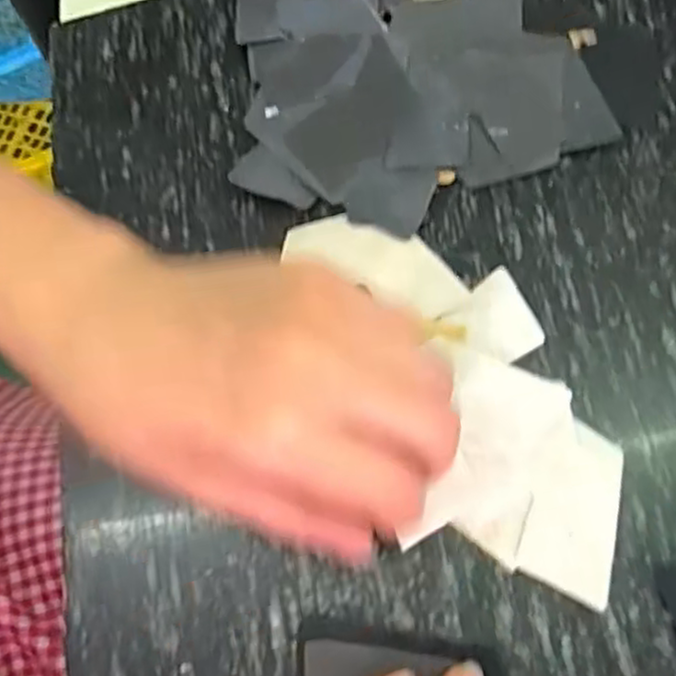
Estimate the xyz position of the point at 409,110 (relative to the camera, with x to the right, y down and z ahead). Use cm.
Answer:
(3.2, -10.0, 31.2)

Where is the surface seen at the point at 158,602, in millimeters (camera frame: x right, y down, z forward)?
(-62, 92, 256)

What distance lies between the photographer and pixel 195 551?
26.2cm

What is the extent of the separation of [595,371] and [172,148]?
203 mm

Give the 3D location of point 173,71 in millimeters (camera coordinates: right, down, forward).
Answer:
(-74, -122, 334)

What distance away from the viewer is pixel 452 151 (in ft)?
1.006

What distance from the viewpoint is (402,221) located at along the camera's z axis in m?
0.299

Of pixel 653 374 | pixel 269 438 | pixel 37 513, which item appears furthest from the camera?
pixel 37 513

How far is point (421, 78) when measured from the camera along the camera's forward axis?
1.037 feet

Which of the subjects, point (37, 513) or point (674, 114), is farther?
point (37, 513)

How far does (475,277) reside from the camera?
0.960 ft

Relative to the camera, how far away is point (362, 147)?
0.309 m

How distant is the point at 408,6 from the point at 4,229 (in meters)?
0.205

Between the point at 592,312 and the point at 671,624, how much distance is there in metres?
0.120

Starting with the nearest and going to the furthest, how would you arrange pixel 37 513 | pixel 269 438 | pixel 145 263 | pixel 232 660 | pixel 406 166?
pixel 269 438
pixel 145 263
pixel 232 660
pixel 406 166
pixel 37 513

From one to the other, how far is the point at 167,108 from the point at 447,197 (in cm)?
13.2

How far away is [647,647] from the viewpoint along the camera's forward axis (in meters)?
0.242

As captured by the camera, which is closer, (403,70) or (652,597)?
(652,597)

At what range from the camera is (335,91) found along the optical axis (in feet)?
1.041

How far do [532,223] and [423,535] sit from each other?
139 millimetres

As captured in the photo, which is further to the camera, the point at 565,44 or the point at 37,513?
the point at 37,513

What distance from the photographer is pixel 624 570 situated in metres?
0.251

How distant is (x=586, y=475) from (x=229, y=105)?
0.221 meters
